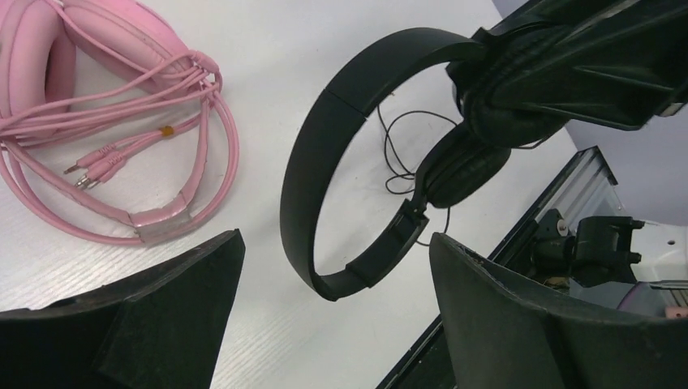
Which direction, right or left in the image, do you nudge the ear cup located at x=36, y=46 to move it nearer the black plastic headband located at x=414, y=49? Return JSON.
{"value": "right"}
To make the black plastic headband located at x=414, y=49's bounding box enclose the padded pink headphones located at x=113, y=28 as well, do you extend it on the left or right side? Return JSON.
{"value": "left"}
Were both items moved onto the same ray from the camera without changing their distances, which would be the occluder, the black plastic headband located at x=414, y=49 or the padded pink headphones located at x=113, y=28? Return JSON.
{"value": "the black plastic headband"}
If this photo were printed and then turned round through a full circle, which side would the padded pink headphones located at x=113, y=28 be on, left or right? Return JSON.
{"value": "left"}
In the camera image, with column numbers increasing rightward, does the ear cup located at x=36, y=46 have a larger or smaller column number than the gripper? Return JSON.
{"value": "smaller"}
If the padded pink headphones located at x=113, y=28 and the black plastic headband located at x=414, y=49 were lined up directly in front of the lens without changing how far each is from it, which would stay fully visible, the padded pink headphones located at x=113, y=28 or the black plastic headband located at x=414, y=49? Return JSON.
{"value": "the black plastic headband"}
